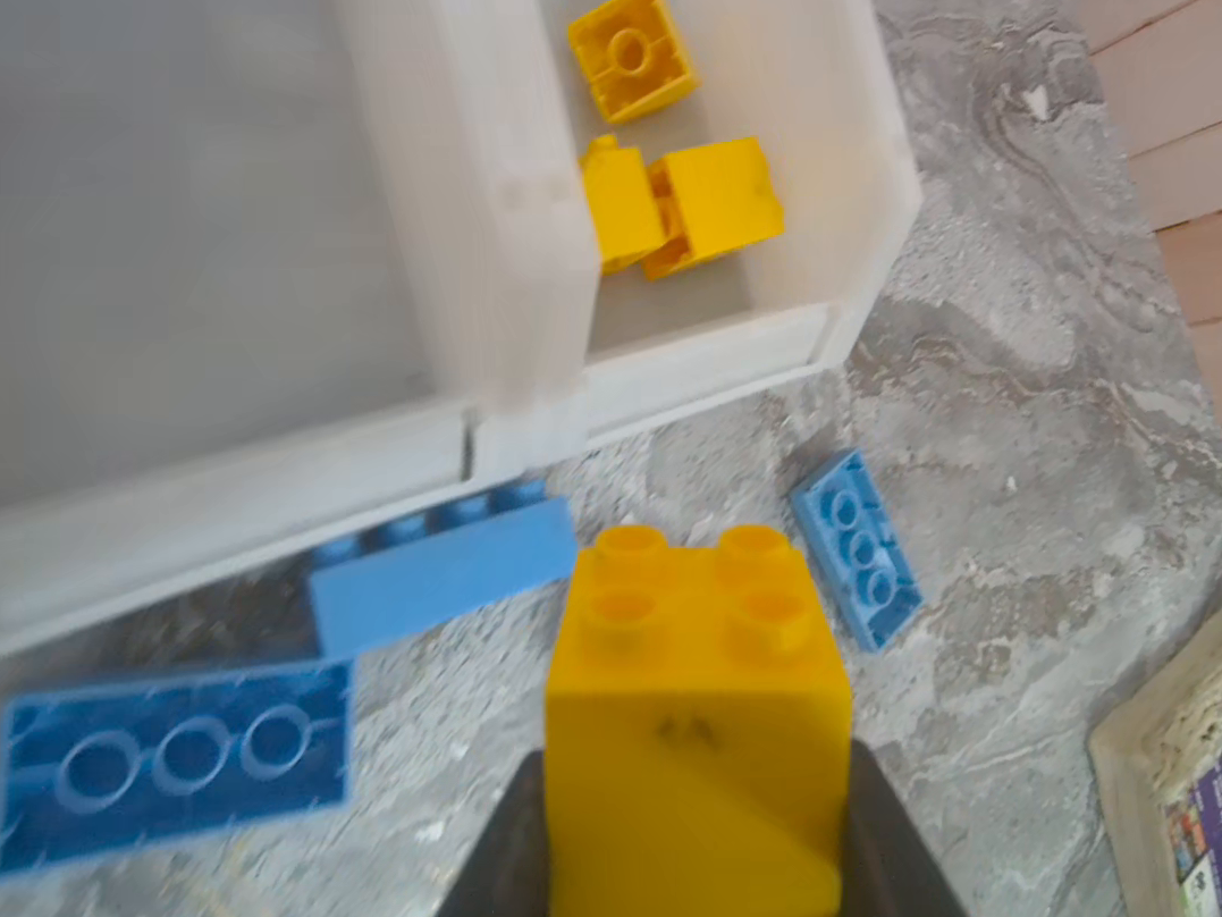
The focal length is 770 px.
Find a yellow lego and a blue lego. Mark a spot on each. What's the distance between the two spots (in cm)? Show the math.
Yellow lego: pixel (694, 675), depth ≈ 8.0 cm
Blue lego: pixel (839, 505), depth ≈ 28.9 cm
Offset across the image ≈ 5.9 cm
Depth offset = 28.9 - 8.0 = 20.9 cm
Distance = √(offset across the image² + depth offset²) = √(5.9² + 20.9²) = 21.7 cm
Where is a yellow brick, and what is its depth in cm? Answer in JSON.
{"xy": [717, 202], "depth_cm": 24.2}
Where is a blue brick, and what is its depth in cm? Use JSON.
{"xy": [460, 556], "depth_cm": 19.0}
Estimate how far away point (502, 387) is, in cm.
17.6
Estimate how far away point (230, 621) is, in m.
0.19
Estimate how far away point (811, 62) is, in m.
0.24
